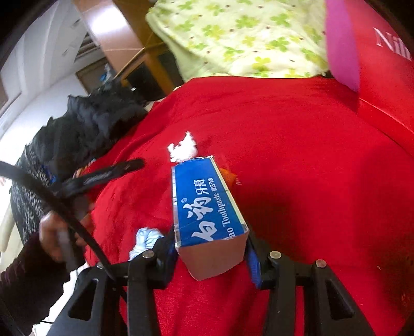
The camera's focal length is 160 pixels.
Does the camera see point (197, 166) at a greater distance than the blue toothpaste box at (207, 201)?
yes
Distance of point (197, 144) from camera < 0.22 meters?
no
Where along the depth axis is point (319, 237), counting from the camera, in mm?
129 millimeters
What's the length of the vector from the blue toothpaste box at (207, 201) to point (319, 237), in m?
0.125 meters
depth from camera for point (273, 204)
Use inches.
7.1 inches
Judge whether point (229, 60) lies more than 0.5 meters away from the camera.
yes
